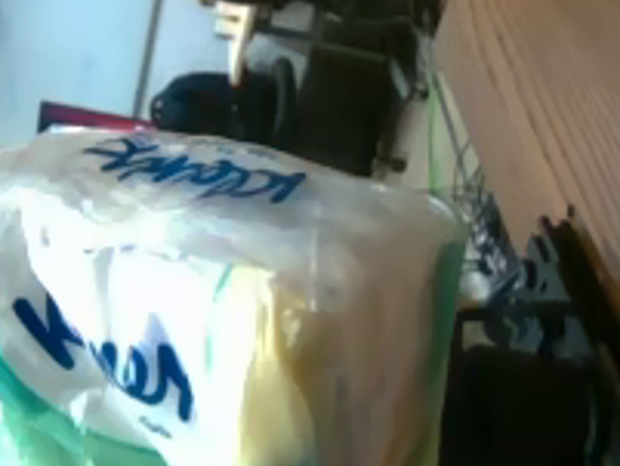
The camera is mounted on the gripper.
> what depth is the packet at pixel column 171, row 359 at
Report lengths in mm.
about 84 millimeters
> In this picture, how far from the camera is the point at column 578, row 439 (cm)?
about 48.9 centimeters
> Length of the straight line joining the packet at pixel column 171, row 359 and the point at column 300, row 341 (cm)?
about 1.3 centimeters
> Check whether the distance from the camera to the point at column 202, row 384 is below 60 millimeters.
no
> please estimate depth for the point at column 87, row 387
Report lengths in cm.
about 9.4 centimeters
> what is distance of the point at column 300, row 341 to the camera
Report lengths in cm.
about 7.8 centimeters
